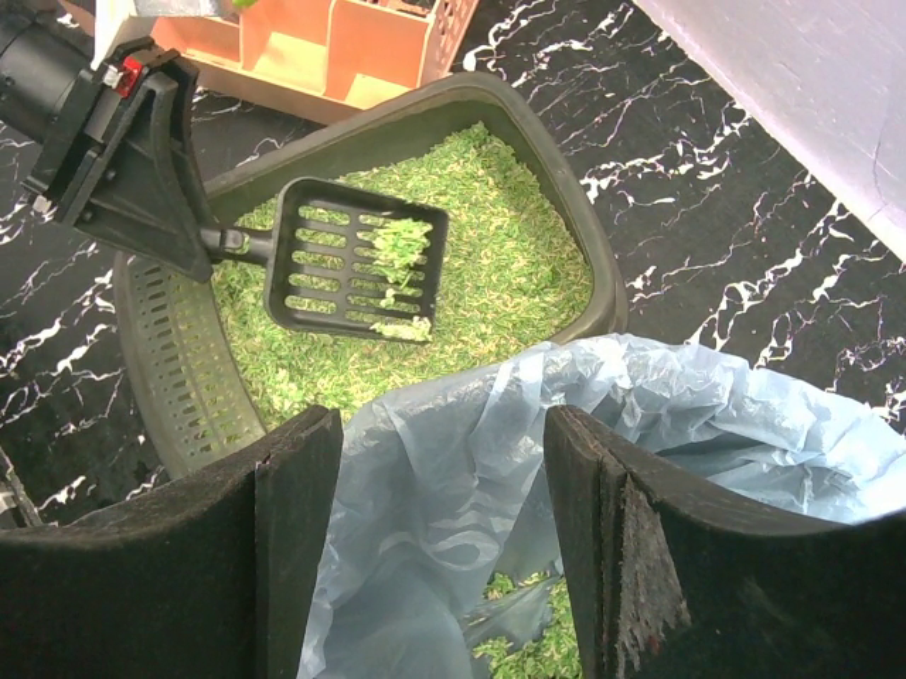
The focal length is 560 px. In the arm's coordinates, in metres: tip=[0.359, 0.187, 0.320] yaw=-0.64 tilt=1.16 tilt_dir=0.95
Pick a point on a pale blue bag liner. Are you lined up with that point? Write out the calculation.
Pale blue bag liner: pixel (442, 470)
Spot straight below the gripper: (430, 424)
Gap right in the picture ≈ 0.002 m
Gap up in the picture ≈ -0.013 m
Picture right, in the arm's axes = (cos(yaw), sin(yaw)) = (cos(-0.64), sin(-0.64)) = (0.802, -0.597)
Picture up, in the arm's axes = (-sin(yaw), cos(yaw)) = (0.597, 0.802)
Move = gap right × picture right + gap up × picture up = 0.002 × (0.802, -0.597) + (-0.013) × (0.597, 0.802) = (-0.006, -0.012) m
Target = tip + move = (0.359, 0.187) + (-0.006, -0.012) = (0.353, 0.175) m
Distance to move = √((-0.006)² + (-0.012)²) = 0.013 m
Lined up (within 0.02 m)? 0.013 < 0.02, so yes
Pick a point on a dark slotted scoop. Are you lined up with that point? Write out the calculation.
Dark slotted scoop: pixel (326, 286)
Spot straight below the gripper: (430, 424)
Gap right in the picture ≈ -0.082 m
Gap up in the picture ≈ 0.121 m
Picture right, in the arm's axes = (cos(yaw), sin(yaw)) = (cos(-0.64), sin(-0.64)) = (0.802, -0.597)
Picture up, in the arm's axes = (-sin(yaw), cos(yaw)) = (0.597, 0.802)
Move = gap right × picture right + gap up × picture up = -0.082 × (0.802, -0.597) + 0.121 × (0.597, 0.802) = (0.006, 0.146) m
Target = tip + move = (0.359, 0.187) + (0.006, 0.146) = (0.365, 0.333) m
Distance to move = √(0.006² + 0.146²) = 0.146 m
Lined up (within 0.02 m)? 0.146 ≥ 0.02, so no
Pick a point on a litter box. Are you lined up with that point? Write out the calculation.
Litter box: pixel (200, 413)
Spot straight below the gripper: (430, 424)
Gap right in the picture ≈ -0.170 m
Gap up in the picture ≈ 0.036 m
Picture right, in the arm's axes = (cos(yaw), sin(yaw)) = (cos(-0.64), sin(-0.64)) = (0.802, -0.597)
Picture up, in the arm's axes = (-sin(yaw), cos(yaw)) = (0.597, 0.802)
Move = gap right × picture right + gap up × picture up = -0.170 × (0.802, -0.597) + 0.036 × (0.597, 0.802) = (-0.115, 0.130) m
Target = tip + move = (0.359, 0.187) + (-0.115, 0.130) = (0.244, 0.317) m
Distance to move = √((-0.115)² + 0.130²) = 0.174 m
Lined up (within 0.02 m)? 0.174 ≥ 0.02, so no
